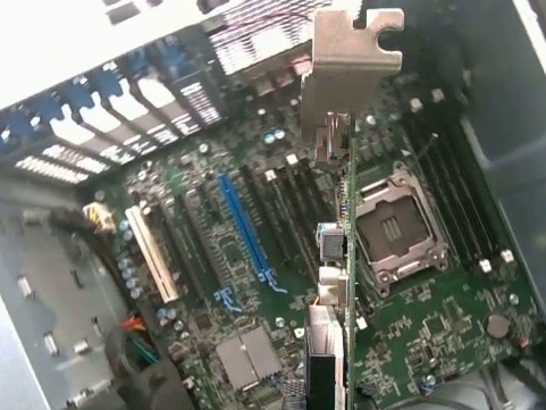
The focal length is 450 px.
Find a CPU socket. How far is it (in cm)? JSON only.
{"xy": [402, 241], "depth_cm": 38.6}
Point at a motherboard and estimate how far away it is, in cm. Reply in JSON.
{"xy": [212, 220], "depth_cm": 38.9}
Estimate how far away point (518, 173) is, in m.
0.33
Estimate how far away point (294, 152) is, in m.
0.39
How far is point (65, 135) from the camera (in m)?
0.29
